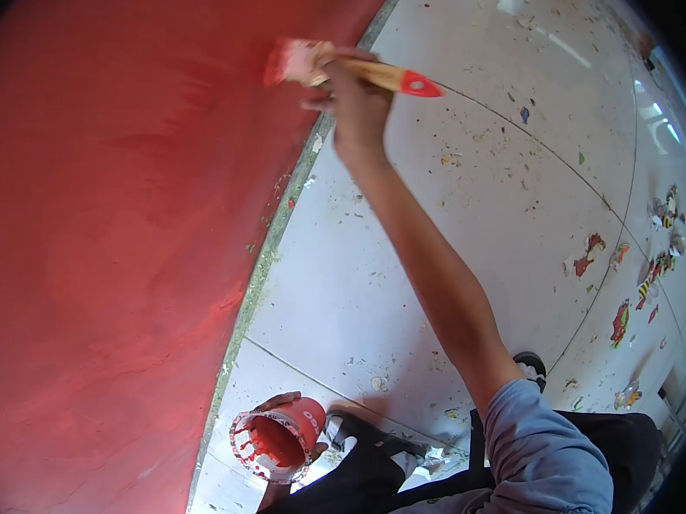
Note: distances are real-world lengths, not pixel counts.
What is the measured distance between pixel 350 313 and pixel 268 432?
0.247 m

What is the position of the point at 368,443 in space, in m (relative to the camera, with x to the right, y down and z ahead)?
(0.060, 0.365, 0.424)

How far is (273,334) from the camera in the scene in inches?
19.63

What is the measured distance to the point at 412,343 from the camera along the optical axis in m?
0.441

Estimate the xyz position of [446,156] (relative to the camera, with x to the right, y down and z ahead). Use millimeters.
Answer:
(167, -160, 378)

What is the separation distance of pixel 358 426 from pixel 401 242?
1.352 feet

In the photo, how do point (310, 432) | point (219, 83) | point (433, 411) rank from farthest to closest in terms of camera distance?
1. point (433, 411)
2. point (310, 432)
3. point (219, 83)

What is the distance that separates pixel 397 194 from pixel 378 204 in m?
0.023

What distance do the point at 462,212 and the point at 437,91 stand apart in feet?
0.764

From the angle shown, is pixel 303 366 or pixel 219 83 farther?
pixel 303 366

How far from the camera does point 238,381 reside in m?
0.545

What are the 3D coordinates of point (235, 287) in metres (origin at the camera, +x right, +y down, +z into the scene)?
(-0.188, 0.054, 0.438)

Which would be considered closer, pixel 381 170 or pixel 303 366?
pixel 381 170

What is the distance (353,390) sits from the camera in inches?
18.87

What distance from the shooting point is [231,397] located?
0.561 meters

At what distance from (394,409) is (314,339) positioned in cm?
22.3

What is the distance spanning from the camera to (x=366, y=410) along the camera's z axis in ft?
1.592

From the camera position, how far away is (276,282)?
480 mm

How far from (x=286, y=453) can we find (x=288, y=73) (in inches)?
16.99

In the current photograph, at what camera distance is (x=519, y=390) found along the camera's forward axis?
170mm

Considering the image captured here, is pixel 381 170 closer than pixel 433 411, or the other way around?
pixel 381 170

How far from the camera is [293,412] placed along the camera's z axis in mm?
242

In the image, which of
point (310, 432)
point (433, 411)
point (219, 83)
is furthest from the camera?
point (433, 411)
